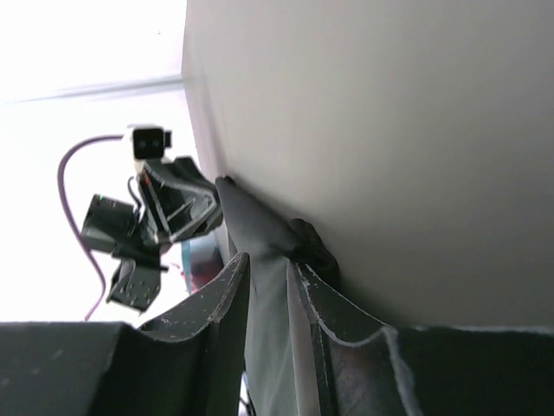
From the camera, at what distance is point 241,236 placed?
0.229 m

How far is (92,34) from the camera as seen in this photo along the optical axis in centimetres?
49.0

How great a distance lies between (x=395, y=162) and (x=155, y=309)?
990mm

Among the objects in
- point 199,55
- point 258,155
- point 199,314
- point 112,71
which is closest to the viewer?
point 199,314

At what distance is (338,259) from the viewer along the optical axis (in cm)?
14.1

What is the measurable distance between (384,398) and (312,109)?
11.6 centimetres

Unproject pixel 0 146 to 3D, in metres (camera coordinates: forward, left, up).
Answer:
(0.760, 0.627, 0.145)

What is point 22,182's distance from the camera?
0.788m

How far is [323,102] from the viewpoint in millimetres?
127

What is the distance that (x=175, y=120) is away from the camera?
0.858m

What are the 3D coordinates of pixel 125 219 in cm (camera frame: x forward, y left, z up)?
(44.2, 19.9, -1.1)

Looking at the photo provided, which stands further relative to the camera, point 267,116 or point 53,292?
point 53,292

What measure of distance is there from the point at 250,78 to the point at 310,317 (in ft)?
0.595

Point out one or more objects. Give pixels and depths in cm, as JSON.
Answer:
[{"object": "black t-shirt", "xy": [255, 227], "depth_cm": 21.2}]

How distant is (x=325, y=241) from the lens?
15.2cm

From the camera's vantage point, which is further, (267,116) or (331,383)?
(267,116)

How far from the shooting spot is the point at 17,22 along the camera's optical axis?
410 millimetres

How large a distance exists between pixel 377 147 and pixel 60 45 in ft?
1.944
